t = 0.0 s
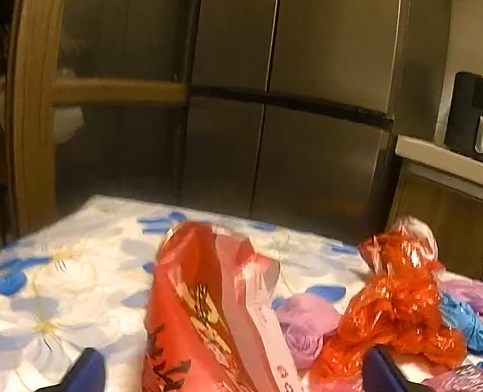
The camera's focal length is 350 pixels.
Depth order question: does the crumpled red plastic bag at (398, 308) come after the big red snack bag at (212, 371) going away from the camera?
Yes

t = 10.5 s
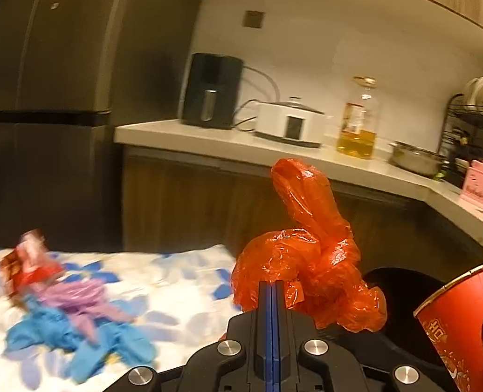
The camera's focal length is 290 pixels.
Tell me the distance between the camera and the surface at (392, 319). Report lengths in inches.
15.9 inches

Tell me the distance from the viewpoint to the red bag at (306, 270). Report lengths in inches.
5.6 inches

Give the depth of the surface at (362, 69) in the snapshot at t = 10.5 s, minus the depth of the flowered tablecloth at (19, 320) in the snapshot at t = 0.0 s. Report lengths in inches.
38.7 inches

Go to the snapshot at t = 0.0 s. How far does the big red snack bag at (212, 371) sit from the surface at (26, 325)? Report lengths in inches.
7.0 inches

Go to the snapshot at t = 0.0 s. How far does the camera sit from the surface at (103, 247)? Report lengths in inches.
13.7 inches

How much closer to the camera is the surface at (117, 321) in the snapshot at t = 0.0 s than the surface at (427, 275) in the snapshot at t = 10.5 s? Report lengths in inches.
5.7 inches

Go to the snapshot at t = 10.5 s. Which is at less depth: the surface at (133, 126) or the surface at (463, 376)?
The surface at (463, 376)

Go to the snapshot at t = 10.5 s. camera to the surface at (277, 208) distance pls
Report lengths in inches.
33.5 inches

